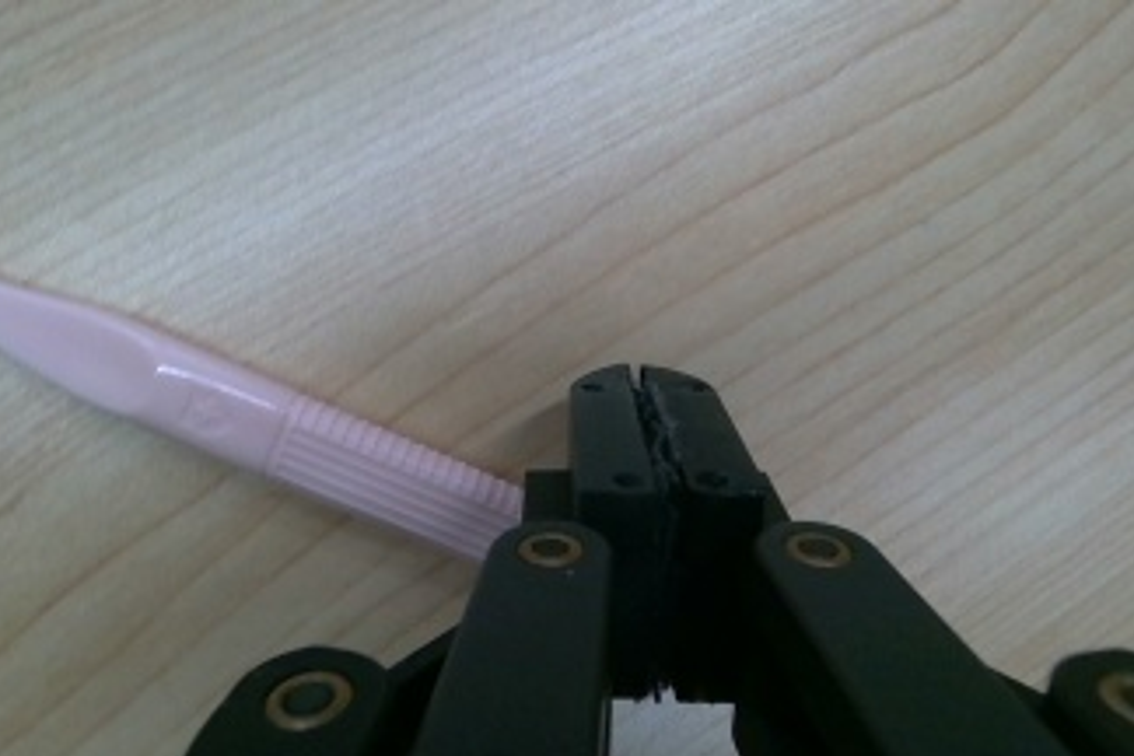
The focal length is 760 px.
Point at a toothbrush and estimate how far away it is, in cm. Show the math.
Pixel: (124, 365)
Endpoints: (144, 422), (179, 341)
Apparent span = sqrt((179 - 144)^2 + (422 - 341)^2) = 88 px
Physical span: about 1.2 cm
Distance from the camera = focal length * physical span / apparent span = 760 * 1.2 / 88 = 10.4 cm
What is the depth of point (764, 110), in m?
0.112
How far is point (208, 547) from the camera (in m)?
0.106
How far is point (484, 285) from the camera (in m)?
0.108
